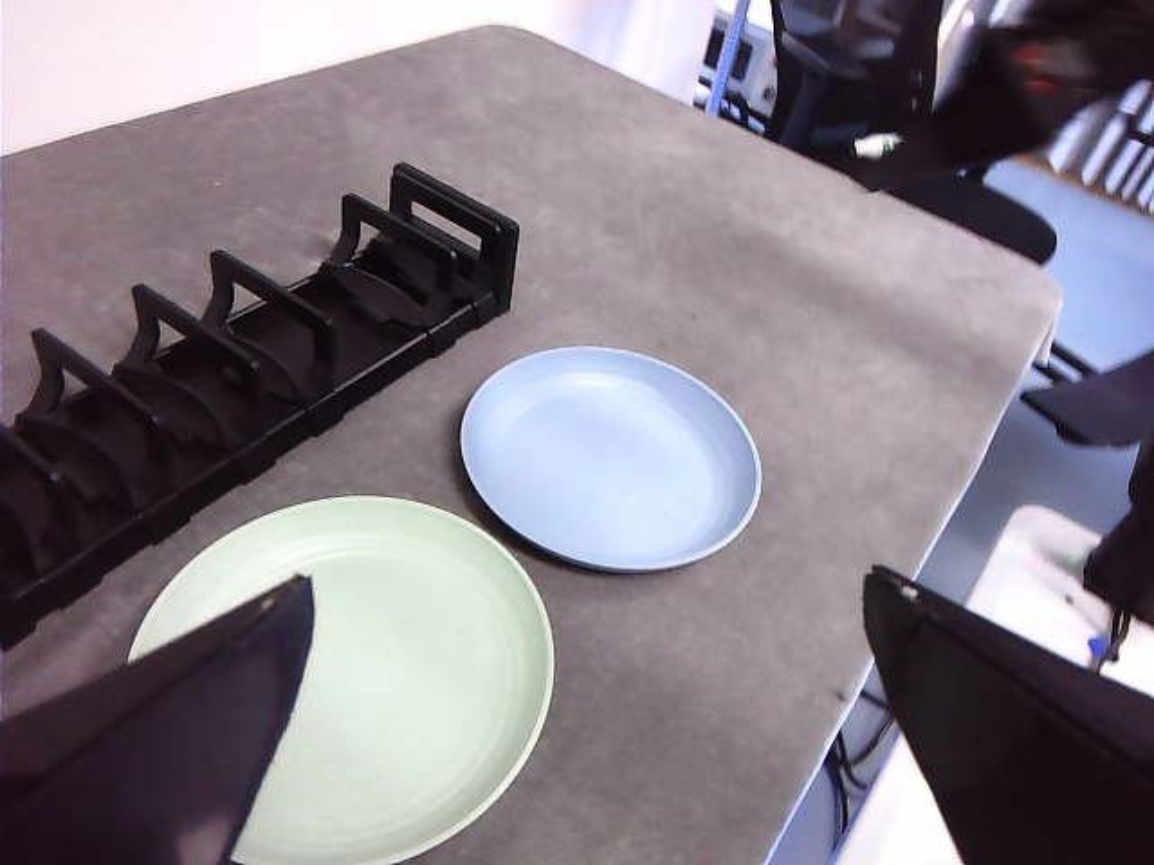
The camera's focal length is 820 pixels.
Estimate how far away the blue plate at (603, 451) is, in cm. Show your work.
Physical size ≈ 20.2 cm
Opposite edges: (464, 422), (758, 496)
Size in the image = √((758 − 464)² + (496 − 422)²) = 303 px
Distance from the camera = focal length × physical size ÷ size in the image = 820 × 20.2 ÷ 303 = 54.7 cm
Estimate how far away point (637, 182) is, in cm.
85.4
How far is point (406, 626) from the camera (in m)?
0.443
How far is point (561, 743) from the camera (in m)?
0.098
